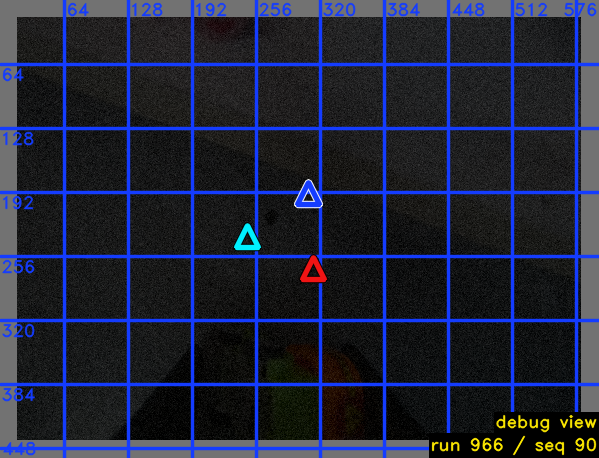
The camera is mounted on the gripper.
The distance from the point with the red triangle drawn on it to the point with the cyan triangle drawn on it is 1.4 inches.
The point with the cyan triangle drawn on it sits 4.4 inches from the camera.
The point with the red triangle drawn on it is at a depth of 4.5 inches.
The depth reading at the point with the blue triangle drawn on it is 4.8 inches.
